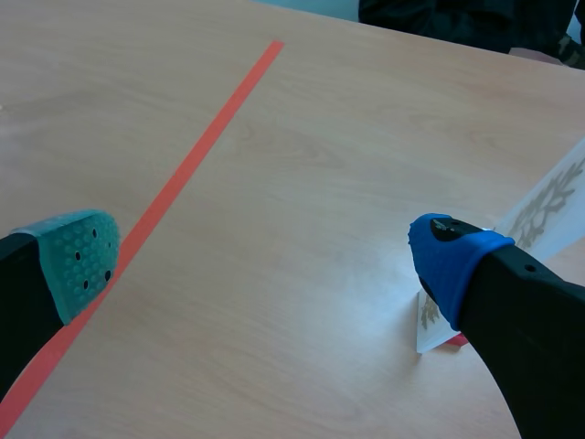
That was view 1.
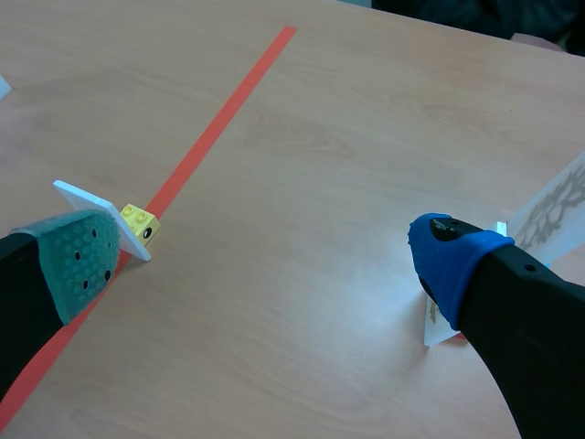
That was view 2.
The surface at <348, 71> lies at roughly 48.0 centimetres from the camera.
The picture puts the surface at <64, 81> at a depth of 46.7 centimetres.
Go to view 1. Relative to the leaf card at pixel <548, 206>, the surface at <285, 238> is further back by 11.0 centimetres.
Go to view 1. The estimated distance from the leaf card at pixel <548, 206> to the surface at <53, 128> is 53.0 centimetres.
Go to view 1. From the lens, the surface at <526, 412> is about 7.2 centimetres away.
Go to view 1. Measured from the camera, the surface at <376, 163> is 41.6 centimetres away.
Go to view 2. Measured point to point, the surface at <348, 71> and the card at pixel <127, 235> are 35.0 centimetres apart.
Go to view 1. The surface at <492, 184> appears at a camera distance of 40.2 centimetres.
